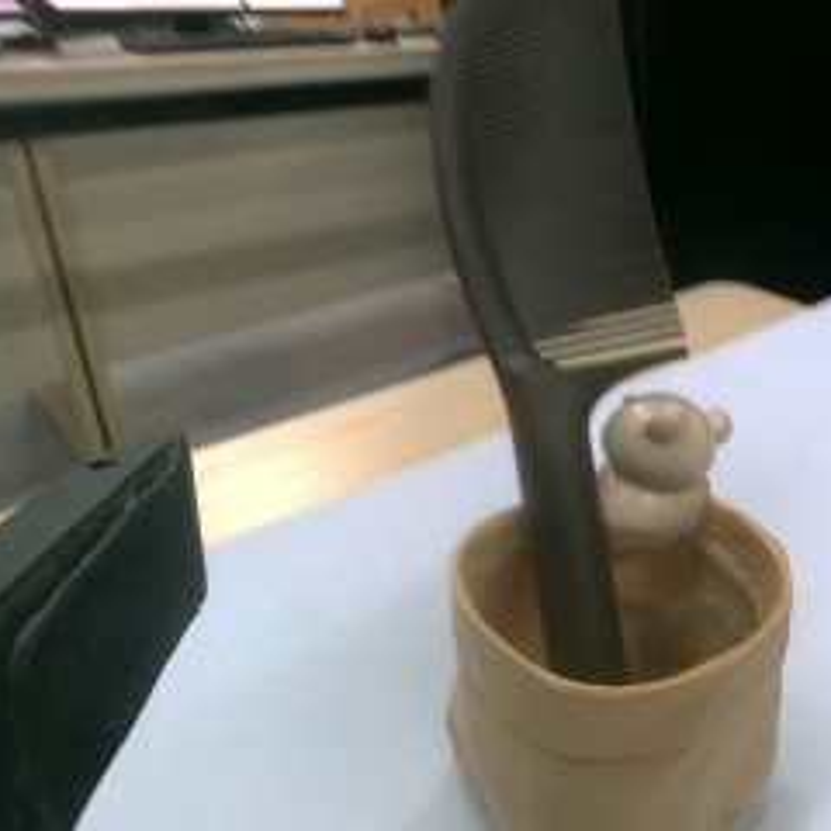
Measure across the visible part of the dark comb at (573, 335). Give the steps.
True size: about 4.5 cm
Opposite edges: (491, 352), (678, 315)
Apparent size = sqrt((678 - 491)^2 + (352 - 315)^2) = 191 px
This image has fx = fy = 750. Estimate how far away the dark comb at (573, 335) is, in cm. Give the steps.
Distance = focal length * true size / apparent size = 750 * 4.5 / 191 = 17.7 cm
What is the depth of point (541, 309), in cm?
17.3
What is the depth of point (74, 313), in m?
1.231
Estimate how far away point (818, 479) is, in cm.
32.8
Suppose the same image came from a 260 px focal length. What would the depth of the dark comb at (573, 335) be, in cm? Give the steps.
Distance = focal length * true size / apparent size = 260 * 4.5 / 191 = 6.1 cm
